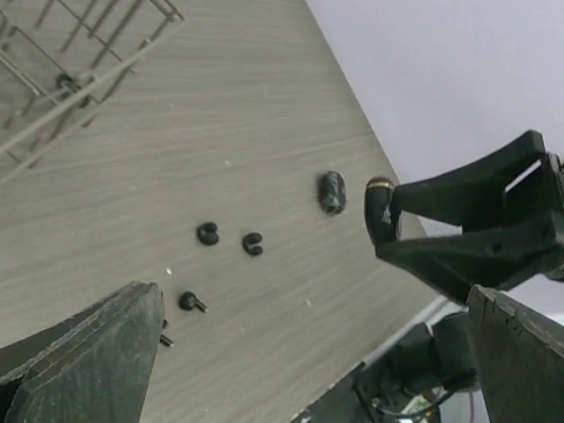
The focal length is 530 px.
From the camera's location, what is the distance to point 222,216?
1.957 ft

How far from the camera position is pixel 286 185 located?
69.5 centimetres

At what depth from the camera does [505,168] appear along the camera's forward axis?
0.355 meters

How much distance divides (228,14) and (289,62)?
11.7 cm

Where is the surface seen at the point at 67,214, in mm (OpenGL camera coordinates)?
(-186, -3, -475)

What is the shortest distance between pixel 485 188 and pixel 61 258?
346 mm

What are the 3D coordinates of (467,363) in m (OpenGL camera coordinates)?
(0.209, -0.171, -0.574)

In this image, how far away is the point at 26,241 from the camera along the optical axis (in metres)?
0.441

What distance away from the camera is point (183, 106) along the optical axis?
62.7 centimetres

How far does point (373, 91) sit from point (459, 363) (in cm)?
53.4

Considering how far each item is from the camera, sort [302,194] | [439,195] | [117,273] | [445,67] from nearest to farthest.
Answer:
[439,195]
[117,273]
[302,194]
[445,67]

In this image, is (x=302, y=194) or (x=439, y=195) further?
(x=302, y=194)

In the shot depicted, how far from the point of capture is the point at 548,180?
1.091ft

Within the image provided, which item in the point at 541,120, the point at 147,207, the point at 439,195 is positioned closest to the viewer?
the point at 439,195

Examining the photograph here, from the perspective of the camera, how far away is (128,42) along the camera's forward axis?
61.0 cm

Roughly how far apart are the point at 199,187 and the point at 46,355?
50.7 cm

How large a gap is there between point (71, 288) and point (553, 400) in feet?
1.393

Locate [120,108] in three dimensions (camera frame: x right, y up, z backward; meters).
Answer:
(-0.167, 0.107, -0.563)

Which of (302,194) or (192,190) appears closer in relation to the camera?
(192,190)

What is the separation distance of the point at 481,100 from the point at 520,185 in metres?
0.524

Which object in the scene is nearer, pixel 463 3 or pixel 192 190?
pixel 192 190

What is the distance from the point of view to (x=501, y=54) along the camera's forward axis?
31.45 inches

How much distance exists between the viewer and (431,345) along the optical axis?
24.50 inches
